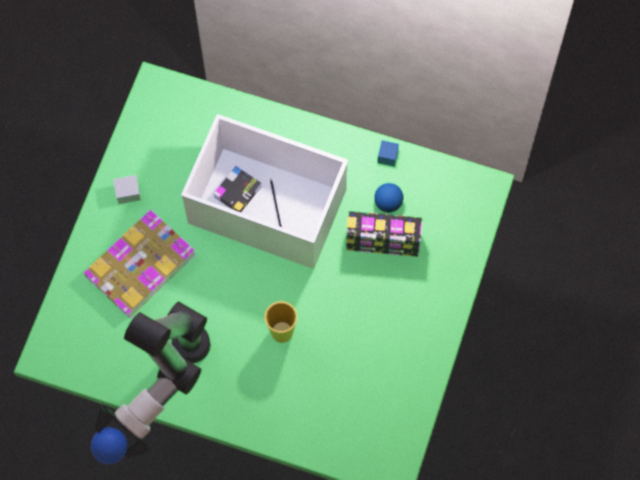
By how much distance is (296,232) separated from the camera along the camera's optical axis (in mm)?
3692

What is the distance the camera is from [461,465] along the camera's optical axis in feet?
14.021

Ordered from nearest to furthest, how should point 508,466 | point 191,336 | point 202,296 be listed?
point 191,336 < point 202,296 < point 508,466

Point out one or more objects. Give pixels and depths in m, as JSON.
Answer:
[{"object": "block", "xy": [127, 189], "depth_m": 3.690}, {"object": "cup", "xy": [281, 321], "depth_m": 3.613}]

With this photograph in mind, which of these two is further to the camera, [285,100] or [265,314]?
[285,100]

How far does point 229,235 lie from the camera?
12.041 ft

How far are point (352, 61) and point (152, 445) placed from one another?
1.106 m

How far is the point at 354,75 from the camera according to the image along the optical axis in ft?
14.051

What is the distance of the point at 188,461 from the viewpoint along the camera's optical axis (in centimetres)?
428.1

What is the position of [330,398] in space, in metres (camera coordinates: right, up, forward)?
(0.022, -0.337, 3.562)

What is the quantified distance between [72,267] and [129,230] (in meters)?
0.149

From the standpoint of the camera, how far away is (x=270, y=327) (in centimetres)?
350.5

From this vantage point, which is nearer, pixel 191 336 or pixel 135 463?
pixel 191 336

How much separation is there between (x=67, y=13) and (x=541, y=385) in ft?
5.537

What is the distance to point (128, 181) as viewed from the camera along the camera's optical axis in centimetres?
369.7

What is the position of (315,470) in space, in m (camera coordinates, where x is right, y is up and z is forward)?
(-0.009, -0.483, 3.508)

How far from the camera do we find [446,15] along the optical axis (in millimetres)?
3836

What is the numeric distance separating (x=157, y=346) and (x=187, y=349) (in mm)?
357
